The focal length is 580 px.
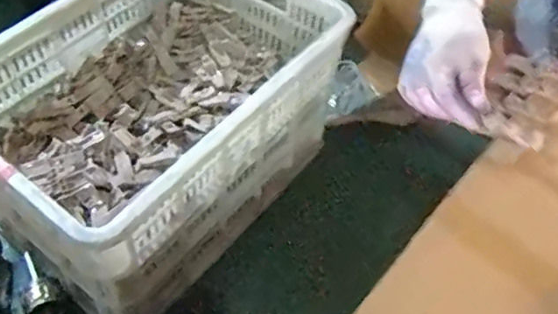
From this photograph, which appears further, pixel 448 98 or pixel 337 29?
pixel 337 29

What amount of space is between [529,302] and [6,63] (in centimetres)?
72.4

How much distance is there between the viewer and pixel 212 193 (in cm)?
81.5

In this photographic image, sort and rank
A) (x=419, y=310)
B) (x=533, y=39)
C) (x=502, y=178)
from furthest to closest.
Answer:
(x=533, y=39), (x=502, y=178), (x=419, y=310)

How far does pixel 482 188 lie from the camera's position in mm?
617

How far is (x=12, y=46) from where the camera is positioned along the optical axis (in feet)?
2.688

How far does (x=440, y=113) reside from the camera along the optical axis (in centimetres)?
68.8

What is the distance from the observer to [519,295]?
0.559 meters

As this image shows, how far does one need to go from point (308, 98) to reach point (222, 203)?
23.0cm

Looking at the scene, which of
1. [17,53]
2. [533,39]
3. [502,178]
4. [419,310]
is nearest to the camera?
[419,310]

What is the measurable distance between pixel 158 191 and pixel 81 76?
360 millimetres

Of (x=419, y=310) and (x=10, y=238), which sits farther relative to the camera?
(x=10, y=238)

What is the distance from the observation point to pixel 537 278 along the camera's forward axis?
57.1 cm

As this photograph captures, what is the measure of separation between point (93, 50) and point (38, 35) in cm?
10.0

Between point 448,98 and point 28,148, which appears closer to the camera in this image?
point 448,98

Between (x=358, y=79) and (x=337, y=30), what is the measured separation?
0.262m

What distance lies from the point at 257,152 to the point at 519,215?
397 mm

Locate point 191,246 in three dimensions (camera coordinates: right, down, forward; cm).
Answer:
(-12.9, 13.0, 83.6)

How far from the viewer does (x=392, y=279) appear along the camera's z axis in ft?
1.825

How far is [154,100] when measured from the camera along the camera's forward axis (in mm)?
1017

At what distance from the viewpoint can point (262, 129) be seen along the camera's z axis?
2.786ft

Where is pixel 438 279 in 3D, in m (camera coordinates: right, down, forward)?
(0.149, 0.115, 0.560)

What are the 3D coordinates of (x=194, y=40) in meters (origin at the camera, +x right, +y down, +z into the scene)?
(-0.153, -0.211, 1.028)
